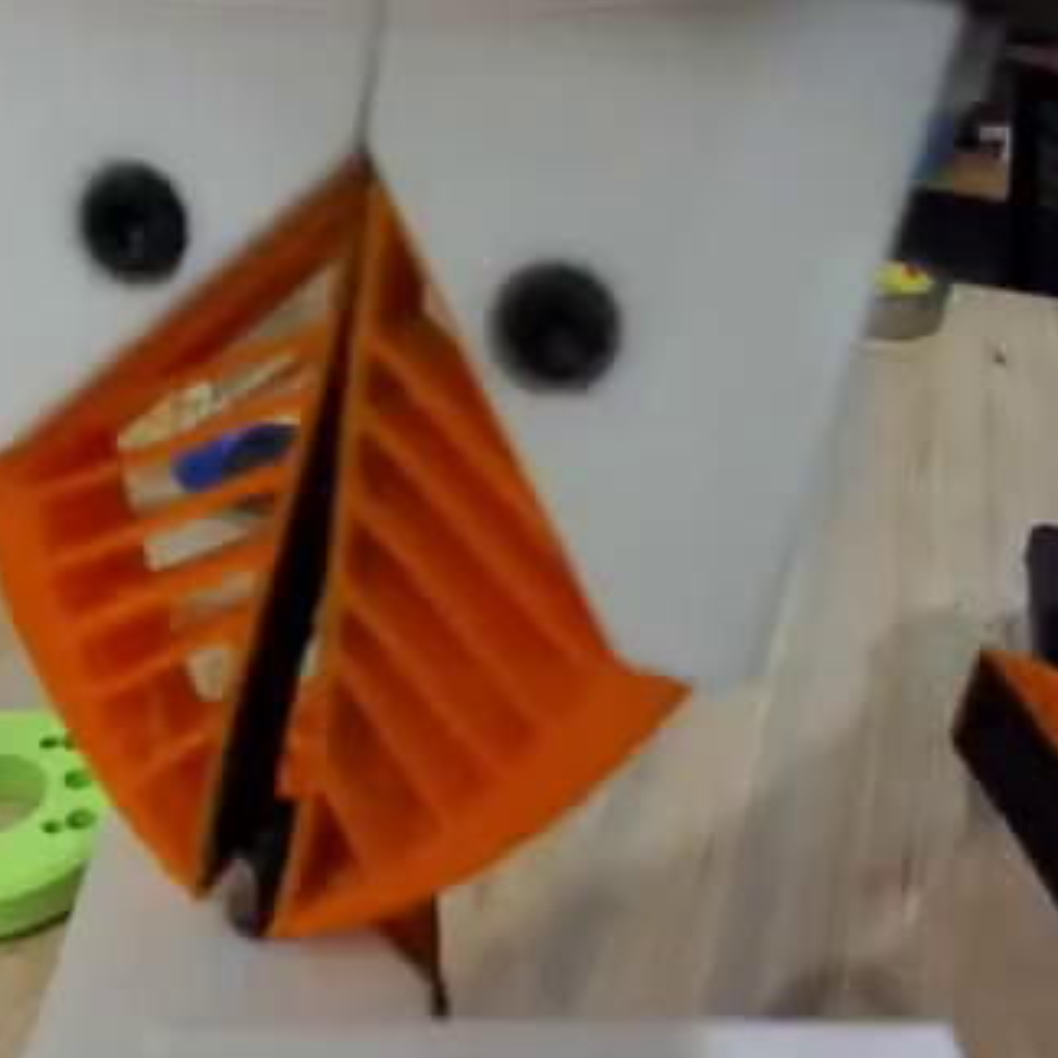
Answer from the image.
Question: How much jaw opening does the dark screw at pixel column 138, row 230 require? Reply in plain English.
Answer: I'd put it at 11 millimetres.

